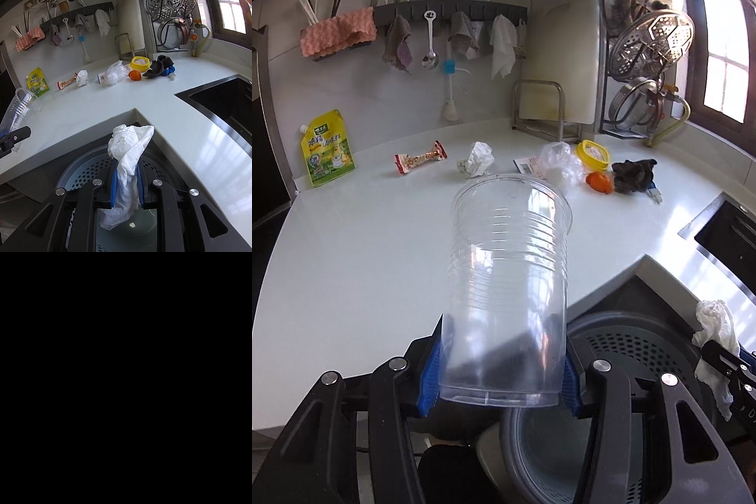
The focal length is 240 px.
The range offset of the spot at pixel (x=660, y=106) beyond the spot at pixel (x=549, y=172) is 5.7 centimeters.
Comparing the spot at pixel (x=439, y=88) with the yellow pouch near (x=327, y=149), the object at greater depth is the spot at pixel (x=439, y=88).
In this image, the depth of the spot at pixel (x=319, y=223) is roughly 32.0 centimeters.
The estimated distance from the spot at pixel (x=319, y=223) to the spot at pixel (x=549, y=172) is 40.0 centimeters.
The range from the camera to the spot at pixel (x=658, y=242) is 27.1 centimeters.
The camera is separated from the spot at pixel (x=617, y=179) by 37.9 centimeters.
